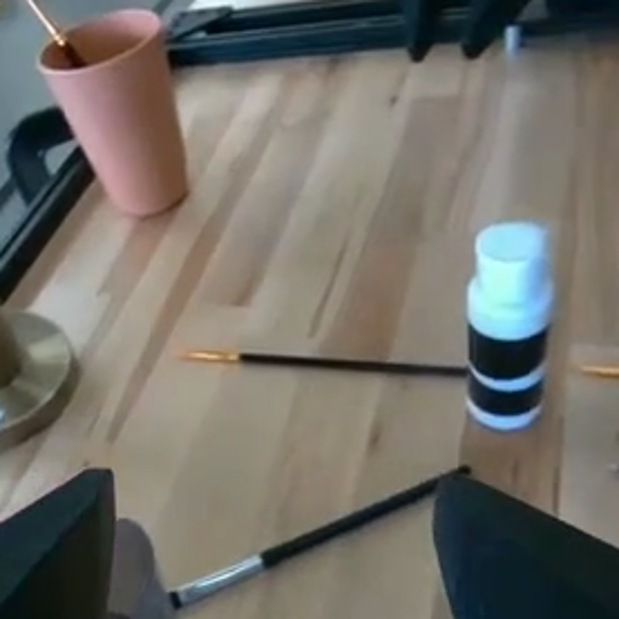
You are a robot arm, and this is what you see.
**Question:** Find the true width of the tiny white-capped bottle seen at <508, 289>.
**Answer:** 3.1 centimeters.

